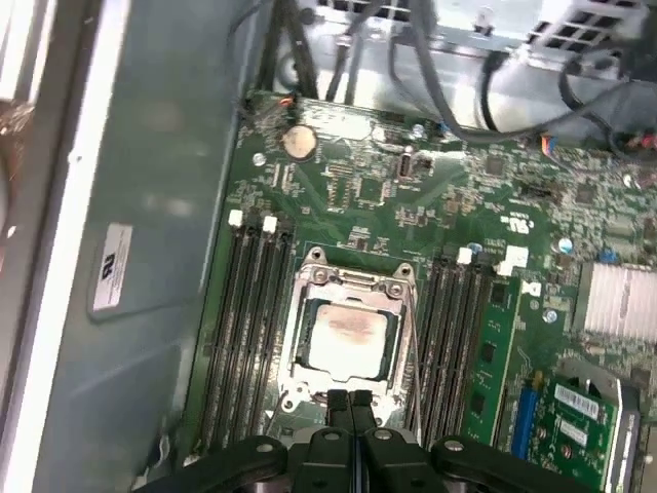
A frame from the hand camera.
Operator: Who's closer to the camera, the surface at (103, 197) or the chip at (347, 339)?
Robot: the surface at (103, 197)
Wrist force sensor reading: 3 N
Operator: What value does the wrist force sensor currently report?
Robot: It reports 3 N.
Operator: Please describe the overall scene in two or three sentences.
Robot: The photograph shows the inside of an open metal computer chassis containing a green circuit board with a processor, memory slots and other components. Dark cables run across the upper part of the scene. A black gripper extends into view from the bottom edge.
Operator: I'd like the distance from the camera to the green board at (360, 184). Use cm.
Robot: 25.4 cm
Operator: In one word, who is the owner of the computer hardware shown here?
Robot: Unknown
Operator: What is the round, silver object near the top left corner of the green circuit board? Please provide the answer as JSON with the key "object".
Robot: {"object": "coin cell battery"}
